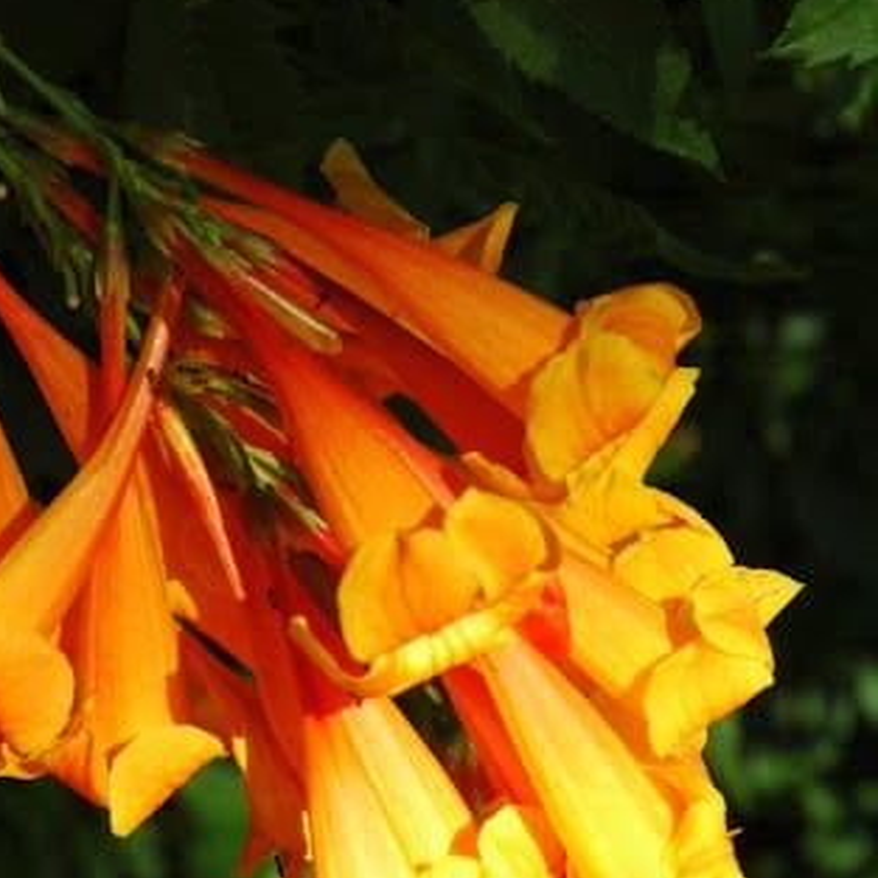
The depth of the drooping flower cluster located at (321, 604) is thirty-three centimetres.
The depth of the yellow flower petal located at (441, 590) is thirty-one centimetres.
The depth of the serrated leaf located at (587, 40) is thirty-five centimetres.
From the yellow flower petal located at (441, 590) to the serrated leaf located at (587, 40) it is seven centimetres.
In real life, the yellow flower petal located at (441, 590) is about two centimetres long.
